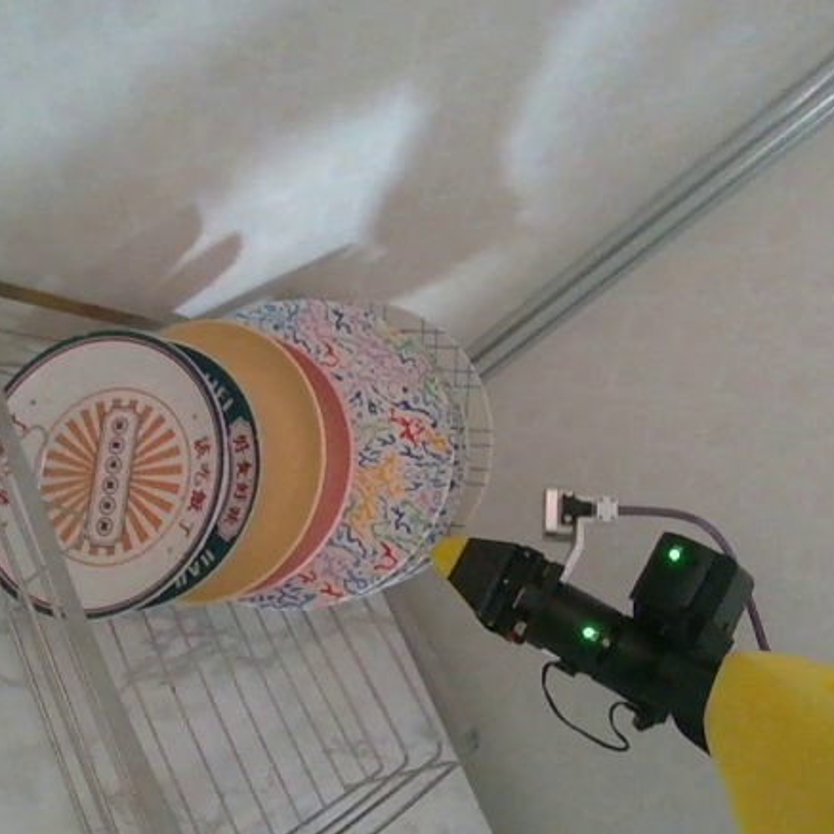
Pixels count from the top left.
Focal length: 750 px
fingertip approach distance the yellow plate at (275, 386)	38.8 centimetres.
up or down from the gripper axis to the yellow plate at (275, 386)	Down.
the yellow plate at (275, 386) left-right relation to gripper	Left.
